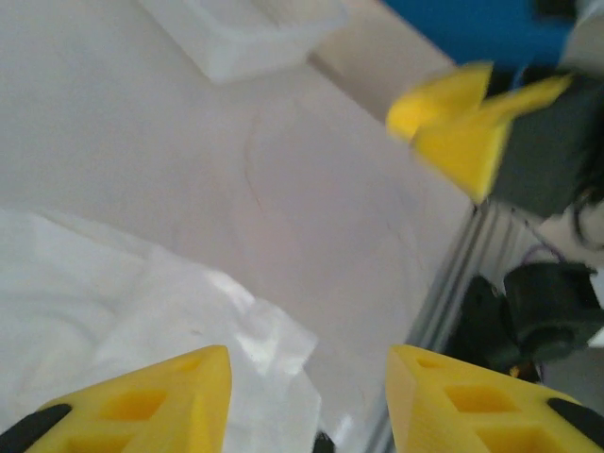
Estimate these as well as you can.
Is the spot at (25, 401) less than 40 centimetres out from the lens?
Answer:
yes
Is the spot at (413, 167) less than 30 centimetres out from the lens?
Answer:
no
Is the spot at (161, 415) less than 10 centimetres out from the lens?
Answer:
yes
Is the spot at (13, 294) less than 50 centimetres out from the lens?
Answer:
yes
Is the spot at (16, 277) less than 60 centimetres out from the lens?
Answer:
yes
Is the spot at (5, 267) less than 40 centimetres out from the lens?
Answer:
yes
